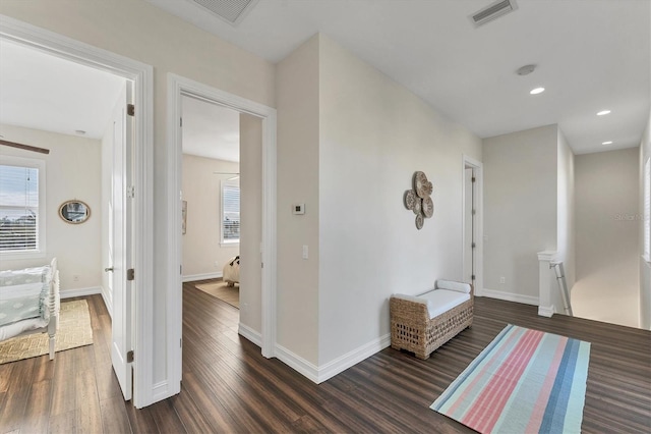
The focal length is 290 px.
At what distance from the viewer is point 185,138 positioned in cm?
529

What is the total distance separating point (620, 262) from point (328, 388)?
7480mm

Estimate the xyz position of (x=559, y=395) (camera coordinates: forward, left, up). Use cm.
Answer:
(223, -182, -139)

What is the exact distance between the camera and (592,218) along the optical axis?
6547 mm

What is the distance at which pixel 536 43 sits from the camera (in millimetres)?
2566

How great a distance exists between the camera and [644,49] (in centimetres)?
261

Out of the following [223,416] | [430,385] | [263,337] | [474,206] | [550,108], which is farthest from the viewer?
[474,206]

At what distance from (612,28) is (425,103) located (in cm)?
181

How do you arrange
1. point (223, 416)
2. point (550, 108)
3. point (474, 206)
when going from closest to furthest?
point (223, 416)
point (550, 108)
point (474, 206)

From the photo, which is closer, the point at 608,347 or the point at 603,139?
the point at 608,347

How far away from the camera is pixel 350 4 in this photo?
2.14 metres

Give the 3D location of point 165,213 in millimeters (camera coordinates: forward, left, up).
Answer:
(2191, 1224, 27)

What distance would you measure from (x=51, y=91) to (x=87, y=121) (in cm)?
115

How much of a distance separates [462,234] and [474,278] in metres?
1.25

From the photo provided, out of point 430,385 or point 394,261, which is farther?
point 394,261

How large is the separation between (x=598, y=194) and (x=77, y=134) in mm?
10759

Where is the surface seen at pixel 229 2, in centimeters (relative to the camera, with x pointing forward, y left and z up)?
(209, 70, 156)

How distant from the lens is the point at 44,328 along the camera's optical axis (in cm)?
277

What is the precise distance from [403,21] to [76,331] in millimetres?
4913

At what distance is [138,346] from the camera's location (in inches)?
81.3

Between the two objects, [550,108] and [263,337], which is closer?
[263,337]

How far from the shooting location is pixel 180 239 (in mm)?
2260

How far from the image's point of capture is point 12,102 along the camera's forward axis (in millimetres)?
3738
